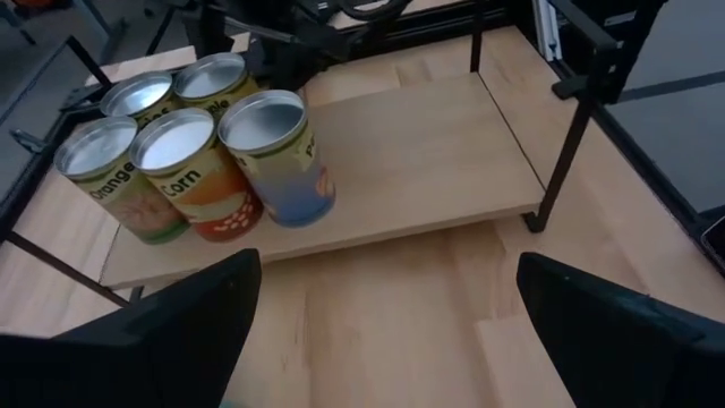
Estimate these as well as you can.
**Question:** For the gripper to line itself up with the orange can at <182, 158>, does it need to move left or right?
**Answer:** left

**Question:** Which way across the photo must the orange can at <182, 158> be dragged so that it reaches the shelf board at <432, 171>? Answer right or left.
**Answer:** right

**Question:** In the frame, are the jaws right or left of the grey lid at <137, 92>?
**Answer:** right

**Question:** To get to the grey lid at <137, 92> in this view, which way must the blue-lidded can at <265, 130> slide, left or right?
**Answer:** left

**Question:** Moving forward 150mm, would the gripper's fingertips go farther than the grey lid at <137, 92>?
**Answer:** No

**Question:** As seen in the frame, should the grey lid at <137, 92> be carried up or down to reach the orange can at <182, 158>?
**Answer:** down

**Question:** The grey lid at <137, 92> is the goal: which vertical direction on screen gets the shelf board at <432, 171> there?
**Answer:** up

